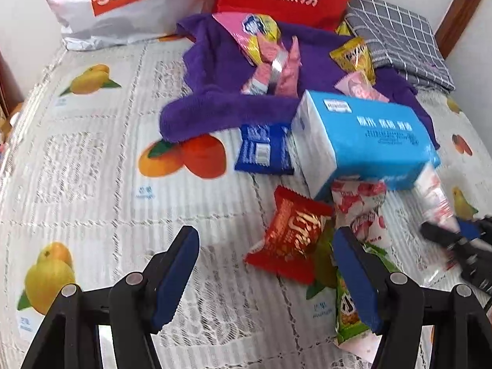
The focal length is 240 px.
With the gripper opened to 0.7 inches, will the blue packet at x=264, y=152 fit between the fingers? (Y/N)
N
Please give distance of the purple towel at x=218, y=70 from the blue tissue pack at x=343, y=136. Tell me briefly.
That's roughly 7.2 inches.
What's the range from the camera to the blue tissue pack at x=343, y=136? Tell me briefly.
About 7.6 inches.
